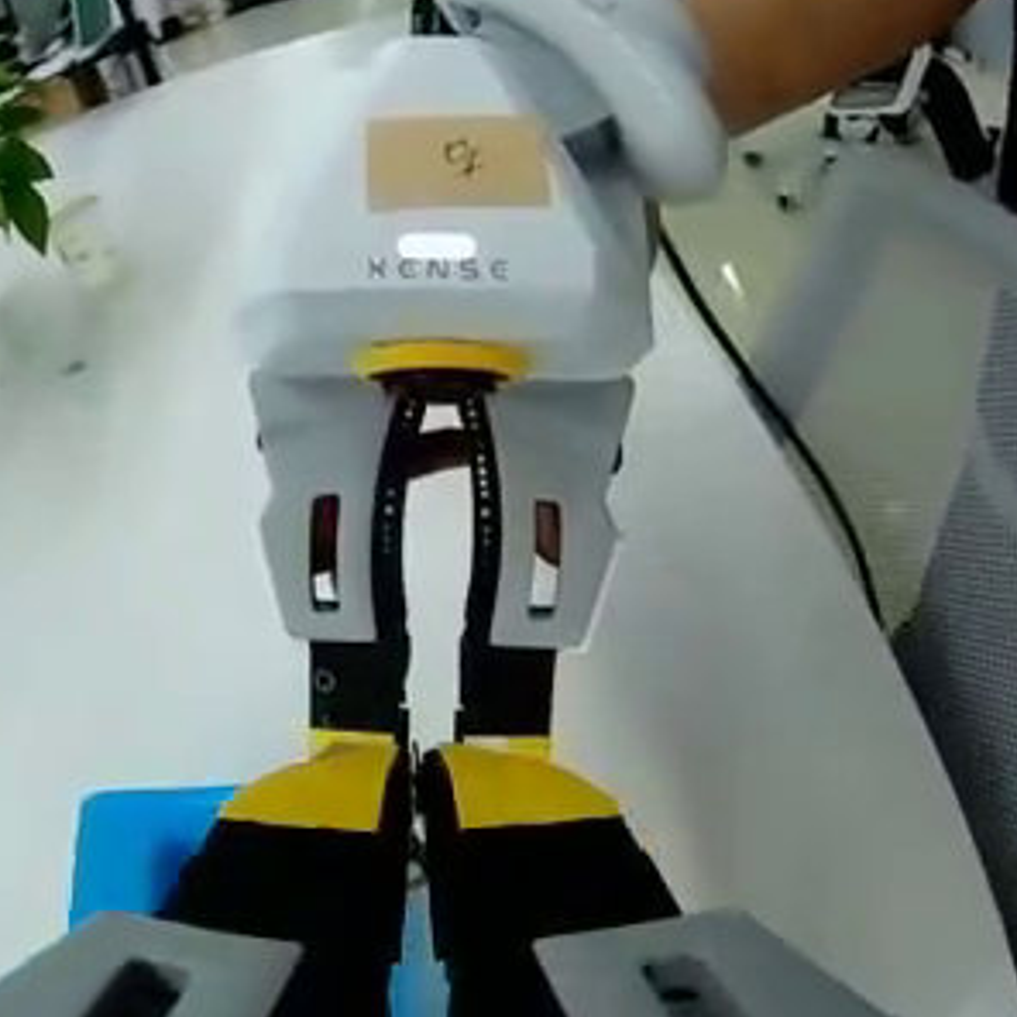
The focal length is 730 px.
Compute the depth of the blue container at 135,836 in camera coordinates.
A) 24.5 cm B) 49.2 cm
A
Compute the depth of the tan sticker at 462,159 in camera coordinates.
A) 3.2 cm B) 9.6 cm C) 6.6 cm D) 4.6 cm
B
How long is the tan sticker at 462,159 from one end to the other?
2.5 cm
